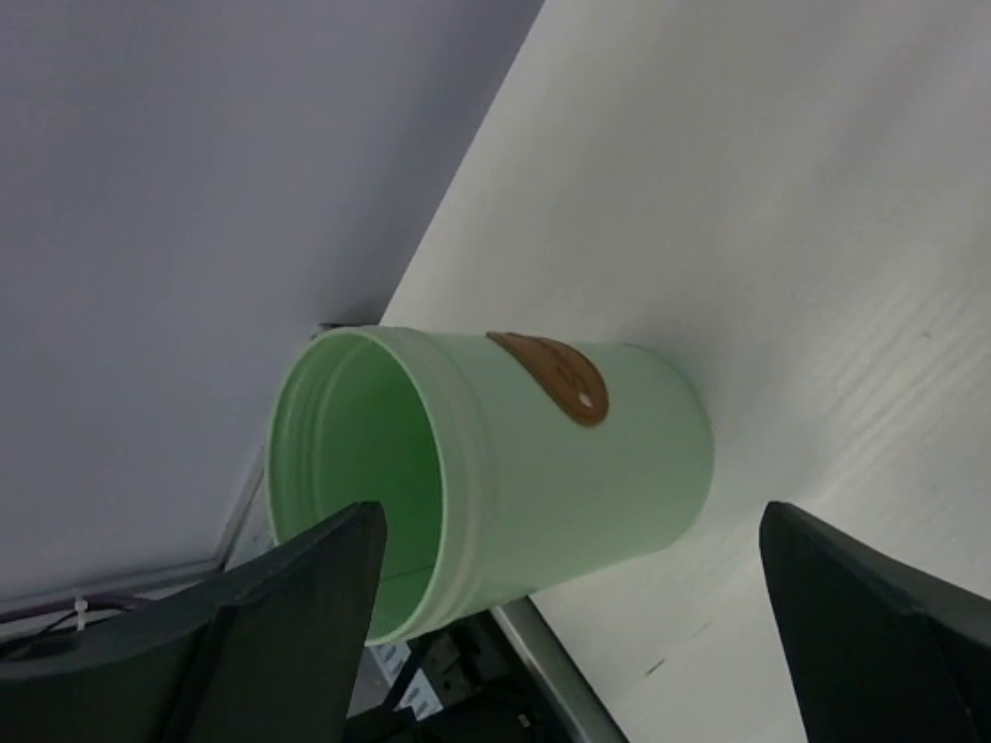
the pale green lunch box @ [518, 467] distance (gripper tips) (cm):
7.9
